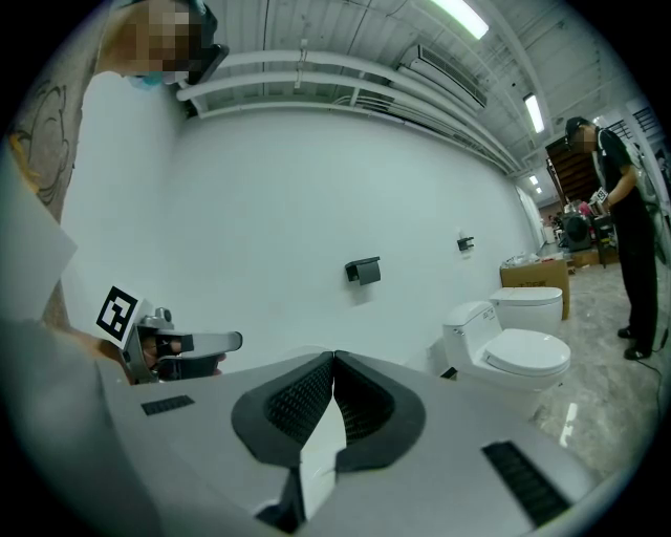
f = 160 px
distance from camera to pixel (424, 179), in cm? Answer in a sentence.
Looking through the camera, pixel (424, 179) is about 122.5 cm away.
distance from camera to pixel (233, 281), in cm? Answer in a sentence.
Looking through the camera, pixel (233, 281) is about 72.6 cm away.
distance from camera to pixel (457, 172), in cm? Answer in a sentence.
Looking through the camera, pixel (457, 172) is about 146.6 cm away.
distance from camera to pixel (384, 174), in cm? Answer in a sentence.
Looking through the camera, pixel (384, 174) is about 109.2 cm away.
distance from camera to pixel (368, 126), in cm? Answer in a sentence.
Looking through the camera, pixel (368, 126) is about 116.1 cm away.
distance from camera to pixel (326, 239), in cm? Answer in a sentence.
Looking through the camera, pixel (326, 239) is about 88.9 cm away.
